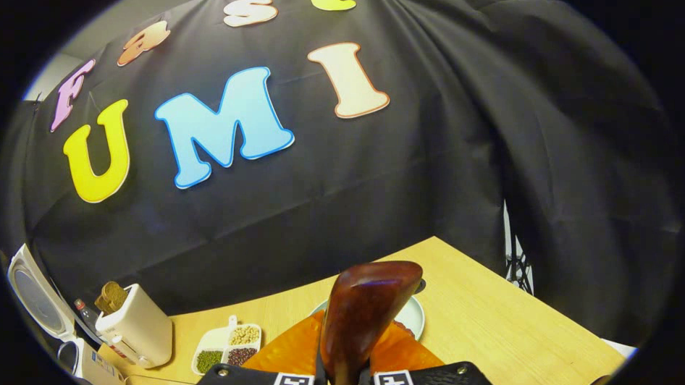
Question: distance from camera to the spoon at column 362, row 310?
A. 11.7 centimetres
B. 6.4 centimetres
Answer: B

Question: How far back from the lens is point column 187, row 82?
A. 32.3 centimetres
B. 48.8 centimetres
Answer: B

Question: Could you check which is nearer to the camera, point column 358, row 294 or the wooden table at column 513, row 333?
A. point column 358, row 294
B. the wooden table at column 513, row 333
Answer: A

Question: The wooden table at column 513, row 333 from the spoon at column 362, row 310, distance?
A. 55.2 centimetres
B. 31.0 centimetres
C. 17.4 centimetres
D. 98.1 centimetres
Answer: B

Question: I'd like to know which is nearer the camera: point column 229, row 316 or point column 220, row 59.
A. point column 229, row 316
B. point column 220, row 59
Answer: A

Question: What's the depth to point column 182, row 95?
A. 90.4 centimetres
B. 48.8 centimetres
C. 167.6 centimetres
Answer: B

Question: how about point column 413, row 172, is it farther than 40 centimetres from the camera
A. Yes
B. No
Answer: A

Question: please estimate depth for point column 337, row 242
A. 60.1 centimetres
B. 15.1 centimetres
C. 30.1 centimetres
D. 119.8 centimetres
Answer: A

